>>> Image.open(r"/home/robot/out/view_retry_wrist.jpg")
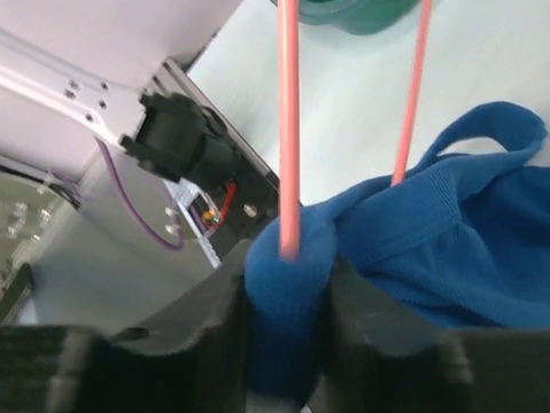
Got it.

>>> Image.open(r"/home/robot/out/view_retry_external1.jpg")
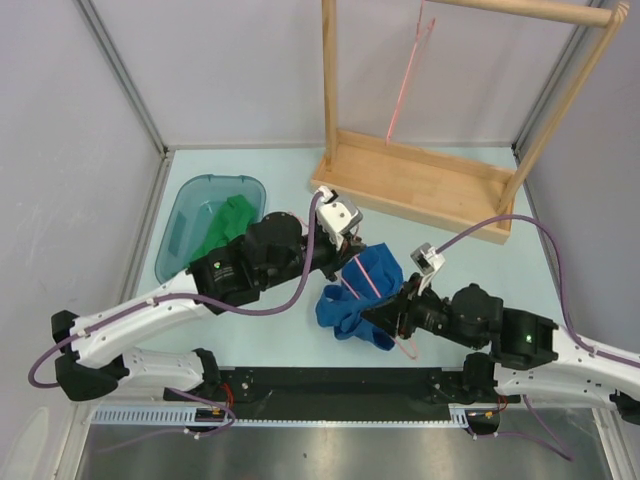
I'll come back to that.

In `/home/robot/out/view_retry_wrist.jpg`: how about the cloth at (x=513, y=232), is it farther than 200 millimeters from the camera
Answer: Yes
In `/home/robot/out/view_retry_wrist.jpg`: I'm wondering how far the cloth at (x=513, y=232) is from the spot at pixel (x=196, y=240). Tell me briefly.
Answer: Estimated: 374 millimeters.
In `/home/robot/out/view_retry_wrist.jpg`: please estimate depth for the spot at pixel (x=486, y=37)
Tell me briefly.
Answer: It's roughly 417 millimeters from the lens.
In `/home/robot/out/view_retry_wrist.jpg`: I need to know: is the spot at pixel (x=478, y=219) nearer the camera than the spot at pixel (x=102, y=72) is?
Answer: Yes
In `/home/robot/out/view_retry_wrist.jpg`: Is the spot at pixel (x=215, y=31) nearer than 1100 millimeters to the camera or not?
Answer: Yes
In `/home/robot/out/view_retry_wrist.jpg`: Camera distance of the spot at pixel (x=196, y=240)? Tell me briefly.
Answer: Estimated at 572 millimeters.
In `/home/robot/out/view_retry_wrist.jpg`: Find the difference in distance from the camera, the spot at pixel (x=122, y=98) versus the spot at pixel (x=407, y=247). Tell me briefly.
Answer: About 268 millimeters further away.
